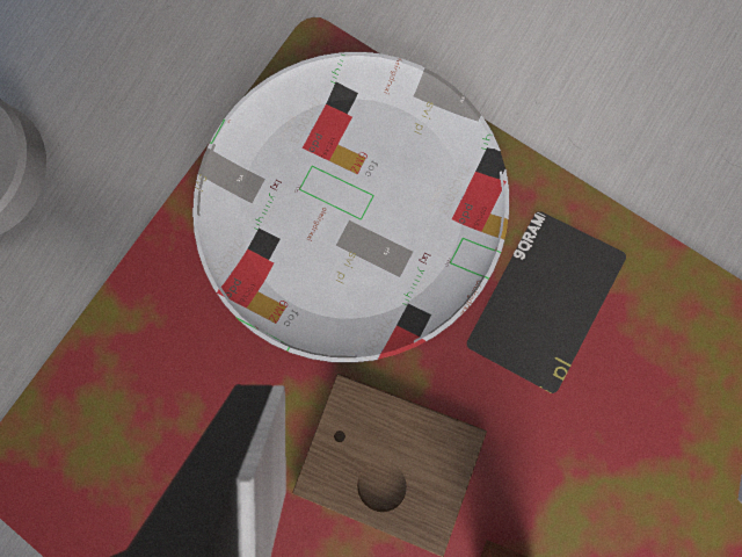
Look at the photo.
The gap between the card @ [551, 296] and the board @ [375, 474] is 3 centimeters.
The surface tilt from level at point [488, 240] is 26°.
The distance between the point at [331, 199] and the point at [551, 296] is 13 centimeters.
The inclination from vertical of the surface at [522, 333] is 90°.
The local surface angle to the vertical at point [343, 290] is 90°.
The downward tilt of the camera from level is 80°.
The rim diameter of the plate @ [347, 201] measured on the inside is 17 centimeters.
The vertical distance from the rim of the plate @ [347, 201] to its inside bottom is 1 centimeter.
